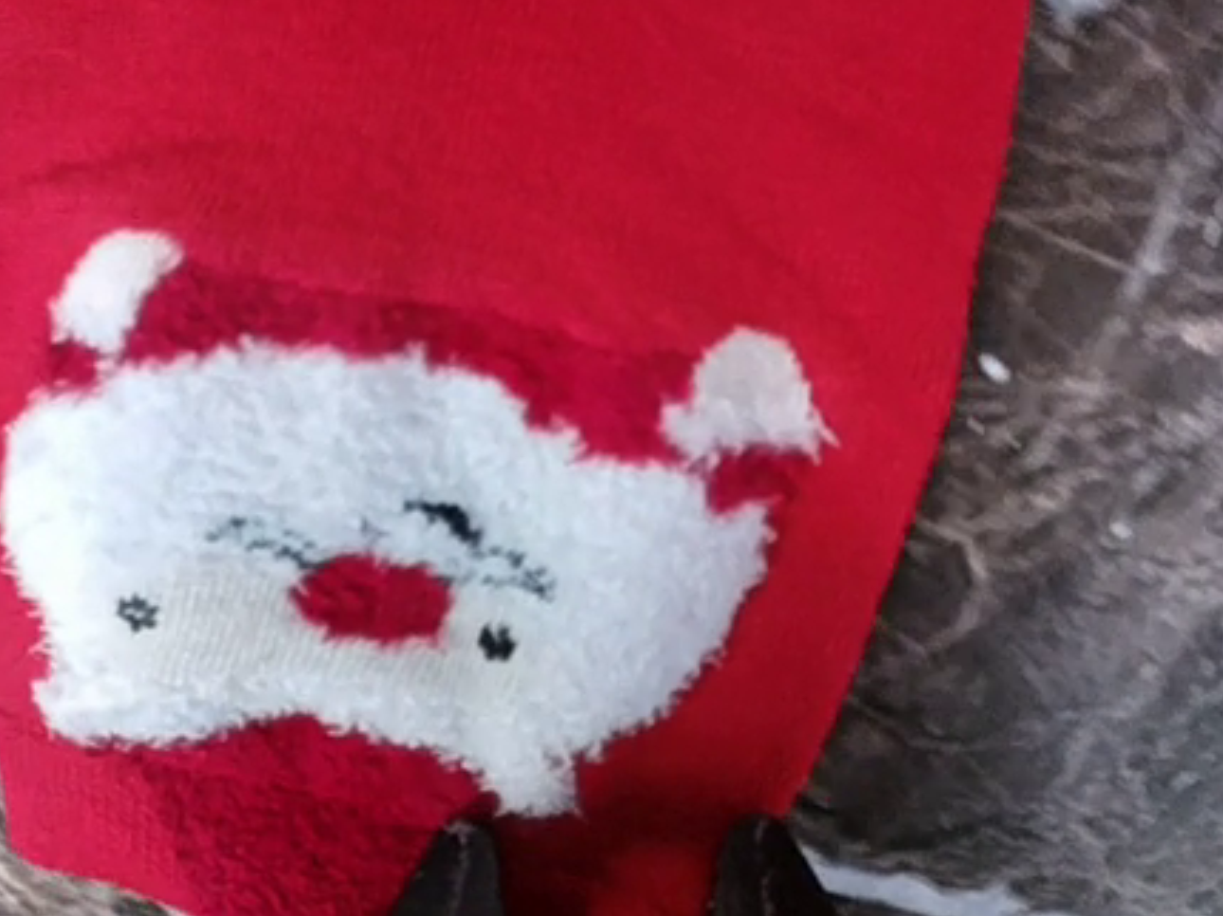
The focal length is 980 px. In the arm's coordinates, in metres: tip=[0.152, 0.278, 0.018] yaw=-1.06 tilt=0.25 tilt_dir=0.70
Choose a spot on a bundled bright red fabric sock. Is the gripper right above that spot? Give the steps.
Bundled bright red fabric sock: pixel (470, 220)
Spot straight below the gripper: (617, 847)
Offset right in the image ≈ -0.010 m
Offset up in the image ≈ 0.053 m
Image right, in the arm's axes = (cos(yaw), sin(yaw)) = (cos(-1.06), sin(-1.06)) = (0.489, -0.872)
Image up, in the arm's axes = (-sin(yaw), cos(yaw)) = (0.872, 0.489)
Move = offset right × image right + offset up × image up = -0.010 × (0.489, -0.872) + 0.053 × (0.872, 0.489) = (0.041, 0.035) m
Goal = tip + move = (0.152, 0.278) + (0.041, 0.035) = (0.193, 0.313) m
Length of the move = √(0.041² + 0.035²) = 0.054 m
Lined up (within 0.02 m)? 0.054 ≥ 0.02, so no
